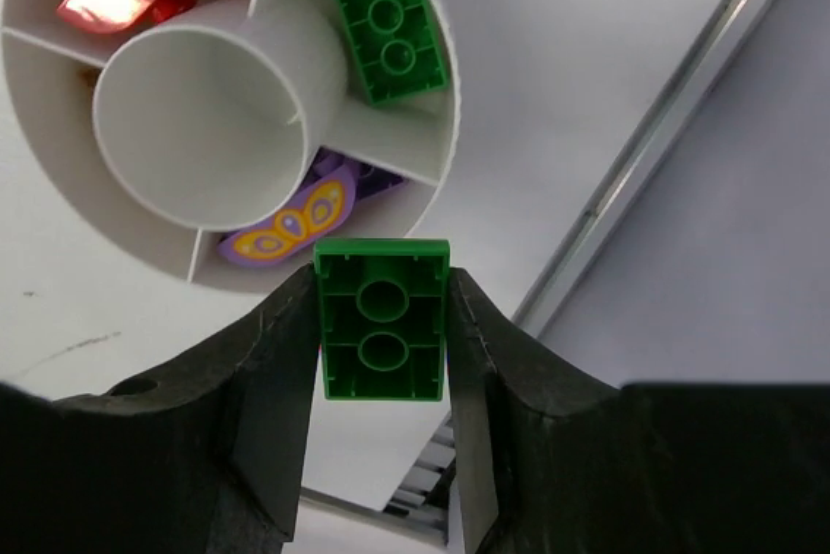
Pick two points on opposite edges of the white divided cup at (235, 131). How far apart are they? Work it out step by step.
Real size ≈ 6.1 cm
Edges: (184, 13), (271, 213)
Size in the image = sqrt((271 - 184)^2 + (213 - 13)^2) = 218 px
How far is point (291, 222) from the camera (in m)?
0.216
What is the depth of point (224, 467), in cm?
6.8
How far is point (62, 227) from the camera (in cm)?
32.0
